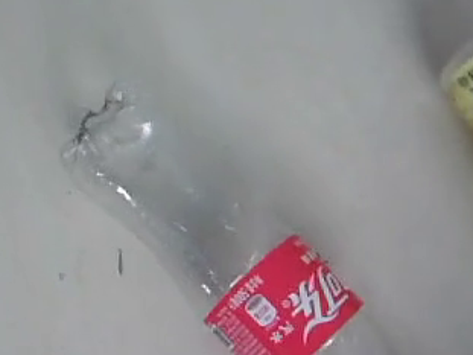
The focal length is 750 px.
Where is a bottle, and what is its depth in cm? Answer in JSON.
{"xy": [257, 284], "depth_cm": 33.5}
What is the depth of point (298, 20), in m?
0.430
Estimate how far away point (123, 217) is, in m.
0.407
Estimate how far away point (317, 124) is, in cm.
41.5
